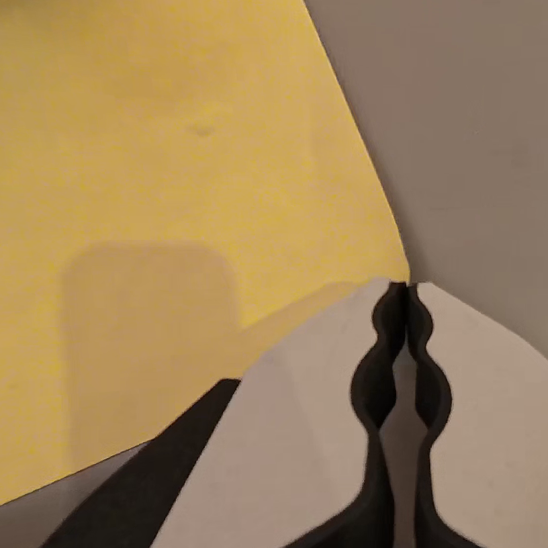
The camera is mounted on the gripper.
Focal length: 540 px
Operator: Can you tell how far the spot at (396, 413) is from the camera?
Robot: approx. 15.5 cm
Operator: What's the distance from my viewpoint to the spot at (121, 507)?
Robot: approx. 7.5 cm
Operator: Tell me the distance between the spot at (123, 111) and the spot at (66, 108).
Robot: approx. 1.8 cm
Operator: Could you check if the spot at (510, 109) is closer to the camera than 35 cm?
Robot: yes
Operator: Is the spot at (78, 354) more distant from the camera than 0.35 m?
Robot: no
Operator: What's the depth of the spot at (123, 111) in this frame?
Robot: approx. 19.2 cm
